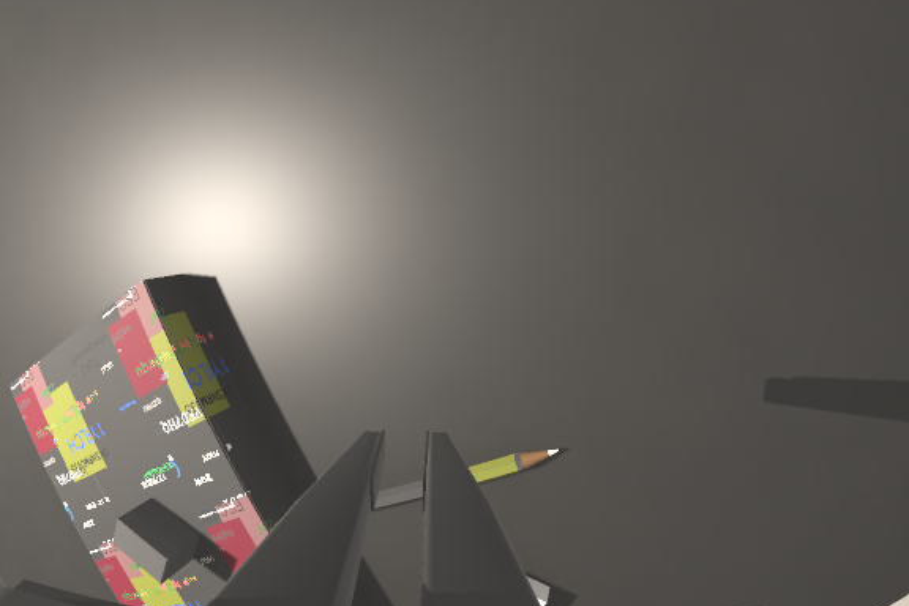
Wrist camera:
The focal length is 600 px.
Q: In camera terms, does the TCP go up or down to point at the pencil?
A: down
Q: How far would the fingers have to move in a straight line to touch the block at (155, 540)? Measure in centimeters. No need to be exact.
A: 20 centimetres
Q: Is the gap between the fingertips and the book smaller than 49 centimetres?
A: yes
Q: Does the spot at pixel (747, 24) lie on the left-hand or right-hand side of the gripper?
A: right
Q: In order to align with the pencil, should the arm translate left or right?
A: right
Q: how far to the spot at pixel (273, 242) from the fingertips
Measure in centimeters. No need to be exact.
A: 17 centimetres
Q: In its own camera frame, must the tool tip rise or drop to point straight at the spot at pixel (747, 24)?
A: up
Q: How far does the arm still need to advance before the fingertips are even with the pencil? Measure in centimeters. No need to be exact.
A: 11 centimetres
